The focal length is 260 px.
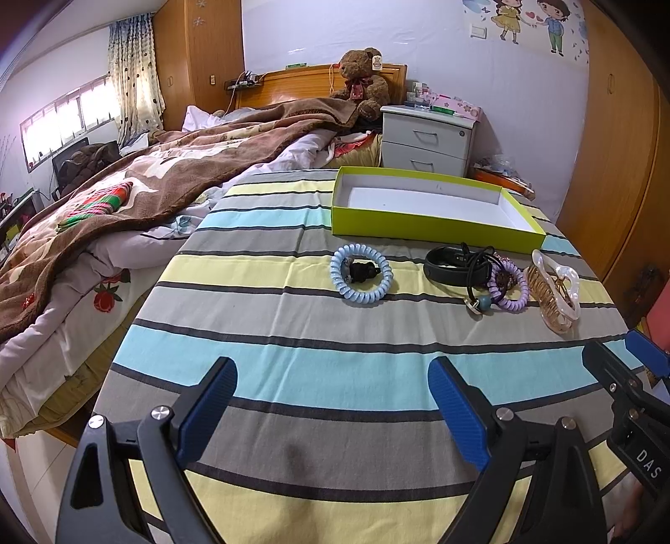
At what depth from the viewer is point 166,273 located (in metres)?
0.24

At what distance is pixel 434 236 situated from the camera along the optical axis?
0.881 feet

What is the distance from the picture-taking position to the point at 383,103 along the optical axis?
101.4cm

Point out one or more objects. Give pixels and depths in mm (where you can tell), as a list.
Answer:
- light-blue coil hair tie (361, 274)
- striped cloth (293, 335): 188 mm
- lime-green shallow box (436, 228): 261 mm
- black band (454, 266)
- brown blanket (147, 180): 696 mm
- purple coil tie (509, 287)

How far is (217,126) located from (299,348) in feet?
5.17

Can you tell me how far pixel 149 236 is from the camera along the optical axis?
415 millimetres

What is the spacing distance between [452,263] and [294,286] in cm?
15.9

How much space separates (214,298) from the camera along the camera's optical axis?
0.22 metres

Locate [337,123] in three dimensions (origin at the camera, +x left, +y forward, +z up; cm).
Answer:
(-2.7, 96.9, 72.8)

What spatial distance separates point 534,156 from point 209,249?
1577 millimetres

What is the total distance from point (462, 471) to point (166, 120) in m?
2.92

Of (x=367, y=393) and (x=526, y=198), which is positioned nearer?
(x=367, y=393)

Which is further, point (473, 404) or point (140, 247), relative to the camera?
point (140, 247)

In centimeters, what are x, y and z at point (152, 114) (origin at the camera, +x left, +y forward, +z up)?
(173.9, 161.3, 169.9)

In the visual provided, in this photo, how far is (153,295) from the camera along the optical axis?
22.0 cm

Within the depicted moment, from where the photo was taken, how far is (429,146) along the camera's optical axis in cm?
90.4

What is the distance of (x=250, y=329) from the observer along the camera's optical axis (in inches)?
7.56

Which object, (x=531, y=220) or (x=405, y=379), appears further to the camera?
(x=531, y=220)
